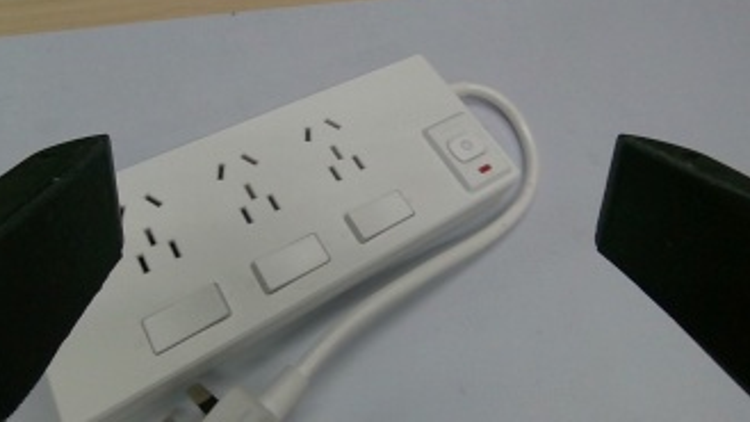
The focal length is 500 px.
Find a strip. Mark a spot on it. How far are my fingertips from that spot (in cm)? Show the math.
Where the fingertips would meet: pixel (370, 176), depth ≈ 11.2 cm
Strip: pixel (299, 217), depth ≈ 20.7 cm
Ahead = object depth - fingertip depth = 20.7 - 11.2 = 9.5 cm
Right of the fingertips ≈ -2.1 cm
Down from the fingertips ≈ 2.3 cm
Straight-line distance = √(ahead² + right² + down²) = √(9.5² + (-2.1)² + 2.3²) = 10.0 cm
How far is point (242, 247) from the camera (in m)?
0.197
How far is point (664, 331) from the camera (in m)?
0.229
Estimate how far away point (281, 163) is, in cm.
22.0
